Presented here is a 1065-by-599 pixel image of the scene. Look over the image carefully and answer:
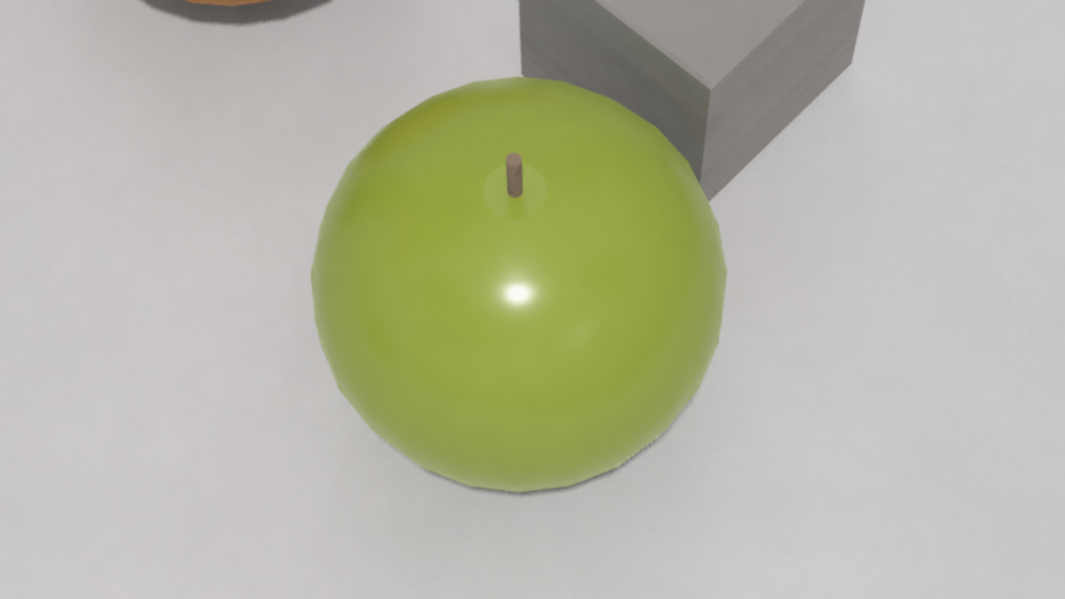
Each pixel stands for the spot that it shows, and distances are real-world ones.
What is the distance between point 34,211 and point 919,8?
0.599 ft

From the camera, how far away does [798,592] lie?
394 mm

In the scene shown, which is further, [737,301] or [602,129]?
[737,301]

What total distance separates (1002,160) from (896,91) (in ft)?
0.083

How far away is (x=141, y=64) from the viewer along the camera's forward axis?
445 mm

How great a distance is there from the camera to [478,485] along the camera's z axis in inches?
14.94

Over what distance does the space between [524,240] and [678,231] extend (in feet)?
0.091

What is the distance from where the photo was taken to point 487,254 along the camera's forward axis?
352 mm

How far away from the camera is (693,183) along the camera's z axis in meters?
0.375

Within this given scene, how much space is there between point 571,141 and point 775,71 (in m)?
0.063

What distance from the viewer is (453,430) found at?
0.360 m

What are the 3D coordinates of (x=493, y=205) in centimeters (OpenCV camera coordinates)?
(-0.6, -1.5, 35.4)

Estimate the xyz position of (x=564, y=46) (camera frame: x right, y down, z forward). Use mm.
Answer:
(6, -48, 418)

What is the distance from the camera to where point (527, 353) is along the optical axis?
351 millimetres

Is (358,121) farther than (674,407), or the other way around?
(358,121)

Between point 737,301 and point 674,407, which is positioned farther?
point 737,301

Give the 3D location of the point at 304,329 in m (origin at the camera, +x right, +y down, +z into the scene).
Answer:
(-0.043, 0.006, 0.419)

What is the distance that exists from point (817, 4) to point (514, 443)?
0.104 m

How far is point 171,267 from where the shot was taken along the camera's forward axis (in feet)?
1.394

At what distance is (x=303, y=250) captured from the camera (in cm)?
42.6
